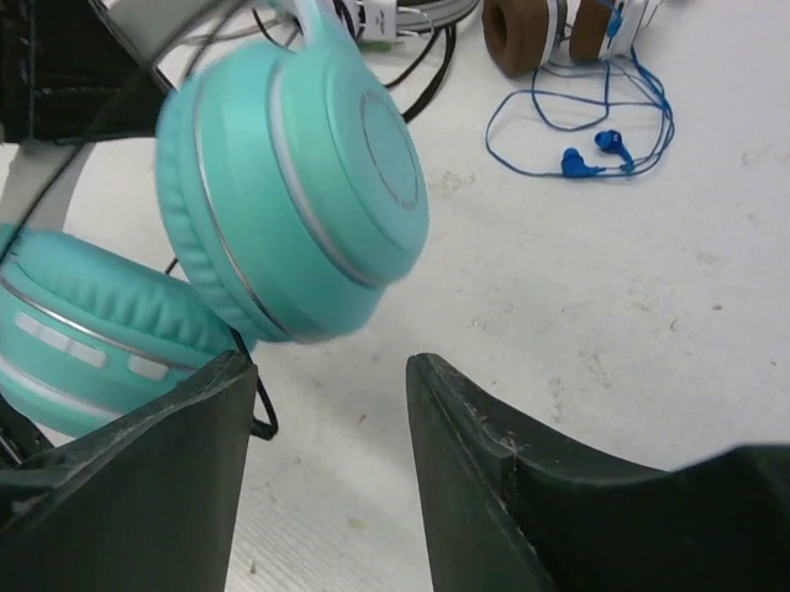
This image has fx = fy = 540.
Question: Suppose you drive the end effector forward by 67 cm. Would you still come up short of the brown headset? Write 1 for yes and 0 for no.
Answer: 0

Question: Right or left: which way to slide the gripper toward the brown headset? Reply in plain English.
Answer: Right, judging by the image.

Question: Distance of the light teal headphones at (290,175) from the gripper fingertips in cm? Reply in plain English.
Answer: The light teal headphones are 5.1 cm away.

